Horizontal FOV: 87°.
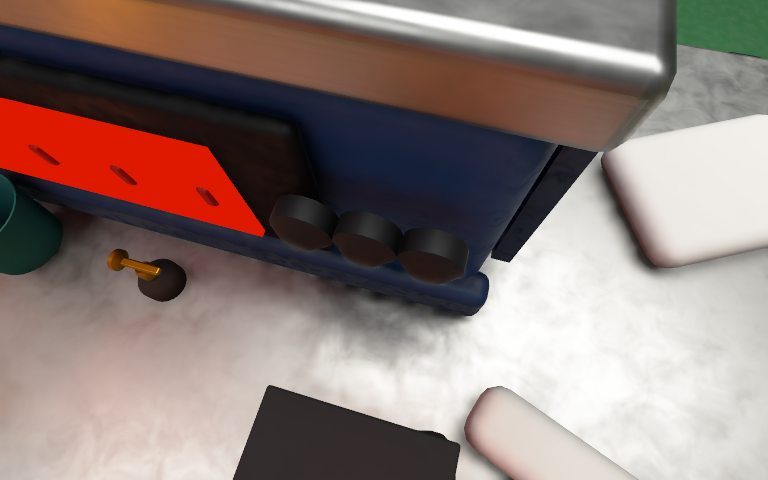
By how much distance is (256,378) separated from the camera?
664 mm

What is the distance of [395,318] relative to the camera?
699mm

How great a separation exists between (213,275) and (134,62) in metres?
0.452

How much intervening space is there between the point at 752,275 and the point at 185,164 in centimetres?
92.8

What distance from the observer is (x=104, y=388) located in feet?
2.168

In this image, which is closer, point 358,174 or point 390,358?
point 358,174

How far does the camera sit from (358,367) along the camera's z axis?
0.668m

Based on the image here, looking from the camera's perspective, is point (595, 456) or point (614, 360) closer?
point (595, 456)

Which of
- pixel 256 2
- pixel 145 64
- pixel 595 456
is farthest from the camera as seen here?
pixel 595 456

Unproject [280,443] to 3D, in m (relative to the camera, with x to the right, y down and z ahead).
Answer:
(-0.139, 0.273, 0.540)

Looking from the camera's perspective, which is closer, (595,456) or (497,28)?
(497,28)

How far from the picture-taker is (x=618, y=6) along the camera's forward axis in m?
0.238

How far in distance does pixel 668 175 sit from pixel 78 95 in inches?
34.17

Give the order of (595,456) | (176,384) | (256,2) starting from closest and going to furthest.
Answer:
(256,2), (595,456), (176,384)

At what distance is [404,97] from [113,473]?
706 mm

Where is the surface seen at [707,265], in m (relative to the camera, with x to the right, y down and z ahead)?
(0.585, 0.046, 0.729)

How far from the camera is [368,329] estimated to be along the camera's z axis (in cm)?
69.2

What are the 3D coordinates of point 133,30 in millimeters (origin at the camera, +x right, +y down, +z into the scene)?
(-184, -154, 296)

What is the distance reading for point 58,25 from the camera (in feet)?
1.032

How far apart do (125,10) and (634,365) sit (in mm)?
795

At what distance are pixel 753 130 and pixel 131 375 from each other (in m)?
1.198

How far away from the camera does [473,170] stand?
1.157 ft

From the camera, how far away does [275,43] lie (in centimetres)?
26.9
